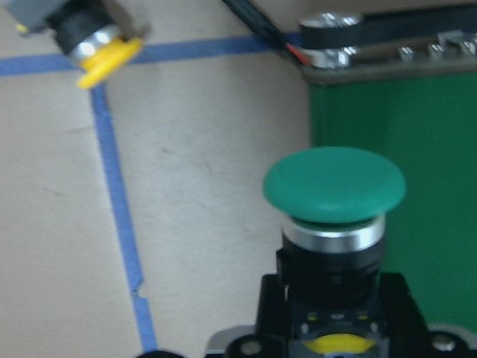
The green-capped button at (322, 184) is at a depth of 0.126 meters.
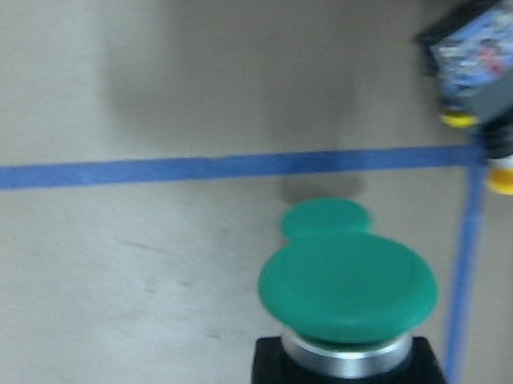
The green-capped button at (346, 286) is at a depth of 0.125 meters.
